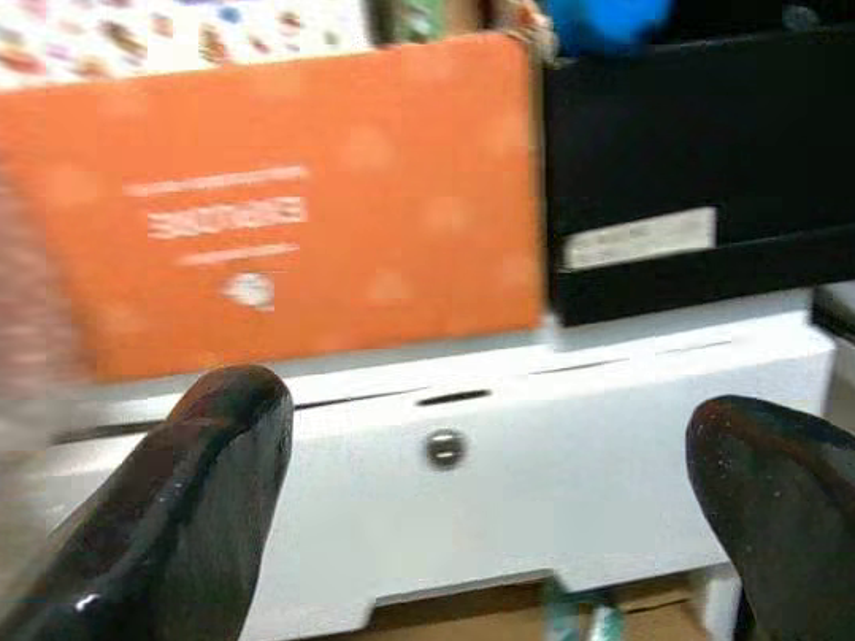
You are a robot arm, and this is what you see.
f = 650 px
the orange box at [337, 203] breadth:
12.9 cm
the orange box at [337, 203] distance from the black box at [830, 188]:
22.5 cm
the orange box at [337, 203] distance from viewpoint:
27.9 cm
the orange box at [337, 203] measured length:
21.0 cm
the black box at [830, 188] depth from viewpoint:
29.6 cm
